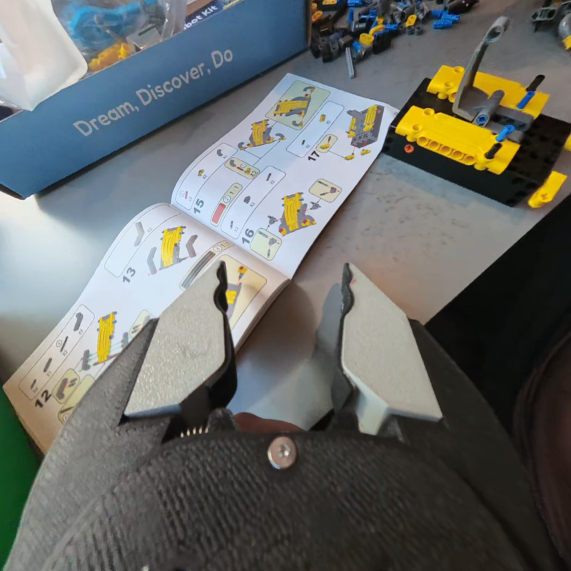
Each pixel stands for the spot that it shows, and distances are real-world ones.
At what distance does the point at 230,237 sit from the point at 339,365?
5.67 inches

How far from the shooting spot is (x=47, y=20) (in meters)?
0.141

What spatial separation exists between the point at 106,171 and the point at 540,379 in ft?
1.506

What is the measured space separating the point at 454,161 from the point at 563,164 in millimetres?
89

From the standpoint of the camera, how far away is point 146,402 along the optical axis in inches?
2.46

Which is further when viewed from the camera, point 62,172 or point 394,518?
point 62,172

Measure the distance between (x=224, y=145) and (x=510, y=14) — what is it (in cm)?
30.5

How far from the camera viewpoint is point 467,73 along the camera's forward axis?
0.473 feet

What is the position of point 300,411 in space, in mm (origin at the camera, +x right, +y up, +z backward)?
(9, -78, -149)

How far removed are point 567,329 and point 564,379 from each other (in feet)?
0.173

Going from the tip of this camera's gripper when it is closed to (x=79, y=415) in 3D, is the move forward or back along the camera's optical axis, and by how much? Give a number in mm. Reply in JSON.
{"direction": "back", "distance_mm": 92}

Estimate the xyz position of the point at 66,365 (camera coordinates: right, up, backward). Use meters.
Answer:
(-0.155, -0.056, -0.169)

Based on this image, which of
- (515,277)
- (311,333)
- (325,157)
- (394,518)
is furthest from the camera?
(515,277)

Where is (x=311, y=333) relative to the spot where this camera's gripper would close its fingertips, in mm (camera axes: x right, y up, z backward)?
(18, -48, -11)

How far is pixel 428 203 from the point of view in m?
0.182

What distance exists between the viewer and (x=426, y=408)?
62mm

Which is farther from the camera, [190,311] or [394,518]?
[190,311]

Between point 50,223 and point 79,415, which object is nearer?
point 79,415

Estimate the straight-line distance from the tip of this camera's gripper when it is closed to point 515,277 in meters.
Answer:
0.284

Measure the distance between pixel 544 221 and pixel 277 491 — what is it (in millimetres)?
383

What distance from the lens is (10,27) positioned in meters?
0.127

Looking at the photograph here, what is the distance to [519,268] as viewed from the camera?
0.269m

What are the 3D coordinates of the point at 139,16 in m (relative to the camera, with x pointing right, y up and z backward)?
(-0.113, 0.209, -0.186)

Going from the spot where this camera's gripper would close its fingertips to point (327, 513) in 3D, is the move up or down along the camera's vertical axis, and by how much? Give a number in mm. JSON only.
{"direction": "down", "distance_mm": 55}

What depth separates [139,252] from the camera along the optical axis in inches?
6.94

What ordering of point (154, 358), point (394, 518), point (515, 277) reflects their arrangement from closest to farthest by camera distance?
point (394, 518) → point (154, 358) → point (515, 277)

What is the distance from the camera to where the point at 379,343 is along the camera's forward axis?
0.263 feet
